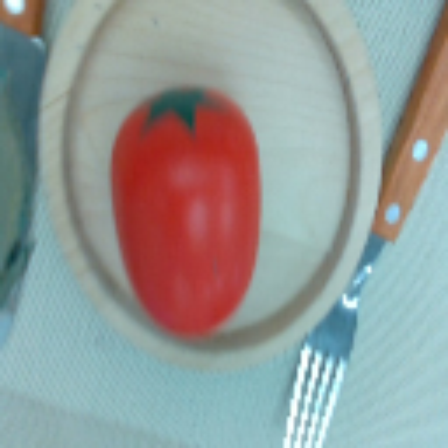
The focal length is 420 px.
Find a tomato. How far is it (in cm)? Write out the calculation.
Position in the image: (183, 208)
Endpoints: (117, 213), (257, 213)
Size in the image = 257 - 117 = 140 px
Physical size ~ 5.3 cm
Distance = focal length * physical size / size in the image = 420 * 5.3 / 140 = 15.9 cm
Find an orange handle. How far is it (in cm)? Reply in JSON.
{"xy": [411, 148], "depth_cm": 18.8}
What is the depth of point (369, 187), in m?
0.187
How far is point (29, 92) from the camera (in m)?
0.180
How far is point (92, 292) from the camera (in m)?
0.197
